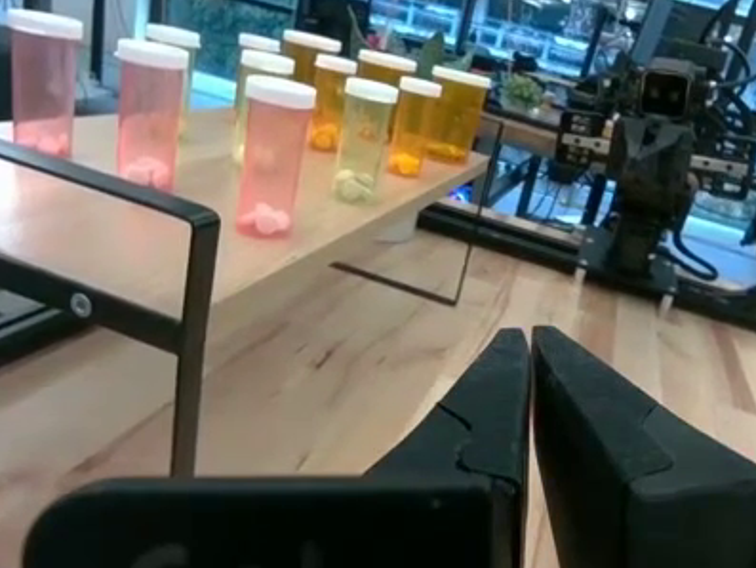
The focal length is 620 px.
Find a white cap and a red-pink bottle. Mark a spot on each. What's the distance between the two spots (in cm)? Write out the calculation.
White cap: pixel (271, 90), depth ≈ 23.1 cm
Red-pink bottle: pixel (149, 96), depth ≈ 25.5 cm
Difference in the image plane ≈ 5.9 cm
Depth difference = 25.5 − 23.1 = 2.4 cm
Straight-line distance = √(difference in the image plane² + depth difference²) = √(5.9² + 2.4²) = 6.4 cm
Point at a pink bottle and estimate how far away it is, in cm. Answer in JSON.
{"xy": [48, 35], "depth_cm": 25.6}
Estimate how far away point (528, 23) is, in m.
4.500
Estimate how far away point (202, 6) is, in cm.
481.7
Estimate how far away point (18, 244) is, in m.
0.196
